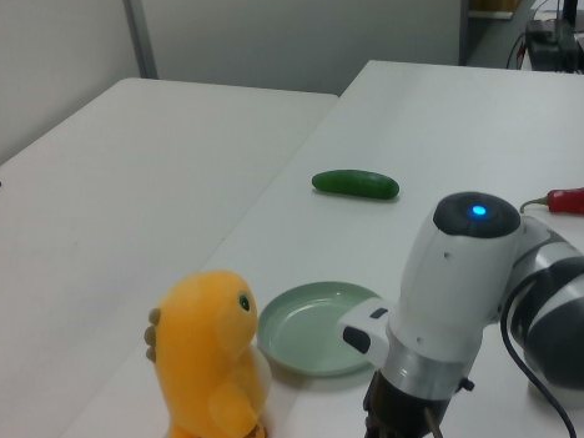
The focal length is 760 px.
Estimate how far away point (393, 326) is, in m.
0.674
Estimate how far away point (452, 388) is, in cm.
68.2
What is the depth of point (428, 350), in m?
0.653
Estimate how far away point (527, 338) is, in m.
0.651
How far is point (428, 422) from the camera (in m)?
0.710
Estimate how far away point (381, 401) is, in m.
0.716
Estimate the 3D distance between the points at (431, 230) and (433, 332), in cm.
9.0
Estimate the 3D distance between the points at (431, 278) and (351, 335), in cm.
12.1
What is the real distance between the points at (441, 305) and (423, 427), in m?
0.147
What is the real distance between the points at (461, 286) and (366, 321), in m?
0.124
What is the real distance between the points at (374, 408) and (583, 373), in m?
0.202
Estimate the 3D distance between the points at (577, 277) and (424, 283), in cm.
12.6
